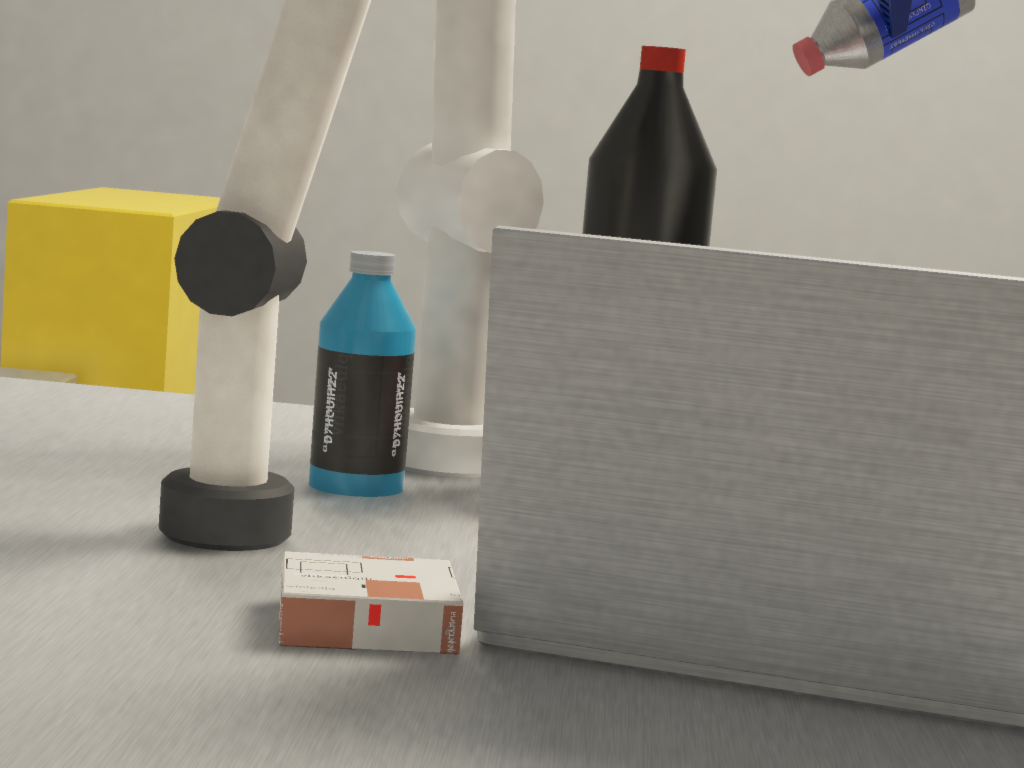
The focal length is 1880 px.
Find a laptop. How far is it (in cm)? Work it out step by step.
Pixel: (756, 471)
Endpoints: (737, 684), (780, 254)
Size in the image = sqrt((780 - 737)**2 + (684 - 254)**2) = 432 px
Actual size ~ 20.9 cm
Depth = focal length * actual size / size in the image = 1880 * 20.9 / 432 = 91.0 cm
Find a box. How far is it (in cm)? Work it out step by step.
Pixel: (369, 603)
Endpoints: (280, 598), (462, 608)
Size in the image = sqrt((462 - 280)**2 + (608 - 598)**2) = 182 px
Actual size ~ 8.8 cm
Depth = focal length * actual size / size in the image = 1880 * 8.8 / 182 = 90.9 cm
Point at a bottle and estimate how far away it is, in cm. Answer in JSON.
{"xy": [868, 34], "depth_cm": 153.0}
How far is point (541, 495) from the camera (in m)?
0.896
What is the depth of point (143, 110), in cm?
461.0
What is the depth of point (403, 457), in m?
1.265
